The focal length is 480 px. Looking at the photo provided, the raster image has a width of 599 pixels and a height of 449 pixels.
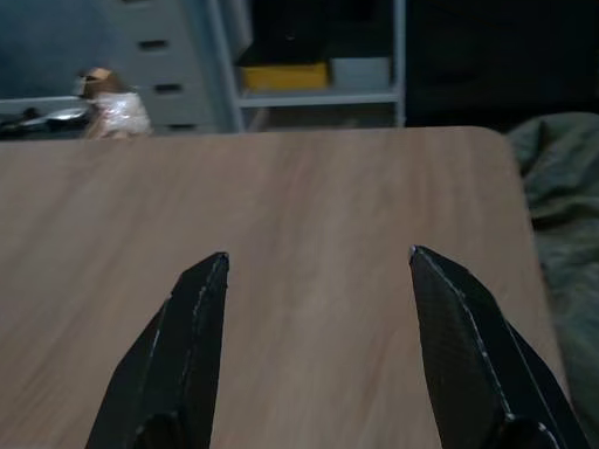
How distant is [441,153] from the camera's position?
1.175ft

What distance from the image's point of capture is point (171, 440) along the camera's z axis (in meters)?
0.07

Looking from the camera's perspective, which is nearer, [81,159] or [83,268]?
[83,268]

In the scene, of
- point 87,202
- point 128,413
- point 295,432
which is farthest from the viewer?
point 87,202

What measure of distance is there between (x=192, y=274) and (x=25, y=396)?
0.22 meters

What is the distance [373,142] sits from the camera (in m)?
0.38

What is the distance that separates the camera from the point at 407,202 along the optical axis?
12.81 inches

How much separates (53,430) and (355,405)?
0.15 meters

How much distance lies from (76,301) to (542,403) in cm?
29.6

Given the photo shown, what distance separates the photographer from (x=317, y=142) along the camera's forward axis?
1.294ft

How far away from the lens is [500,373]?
0.236ft

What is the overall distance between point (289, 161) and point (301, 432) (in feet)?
0.71

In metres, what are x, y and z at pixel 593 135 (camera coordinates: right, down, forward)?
(0.423, -0.130, 0.699)

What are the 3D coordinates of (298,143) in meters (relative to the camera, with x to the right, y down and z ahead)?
(-0.001, -0.068, 0.397)

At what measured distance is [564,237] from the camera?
674 millimetres

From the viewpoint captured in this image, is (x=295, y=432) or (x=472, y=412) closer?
(x=472, y=412)

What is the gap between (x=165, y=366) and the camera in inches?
2.86

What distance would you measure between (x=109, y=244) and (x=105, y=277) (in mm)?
33

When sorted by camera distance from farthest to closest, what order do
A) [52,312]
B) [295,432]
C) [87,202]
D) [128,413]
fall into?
1. [87,202]
2. [52,312]
3. [295,432]
4. [128,413]

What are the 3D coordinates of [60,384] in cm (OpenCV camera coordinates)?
(-13.1, 8.7, 25.9)

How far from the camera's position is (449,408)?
0.285 ft

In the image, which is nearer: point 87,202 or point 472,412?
point 472,412

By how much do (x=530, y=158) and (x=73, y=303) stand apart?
65.6 cm
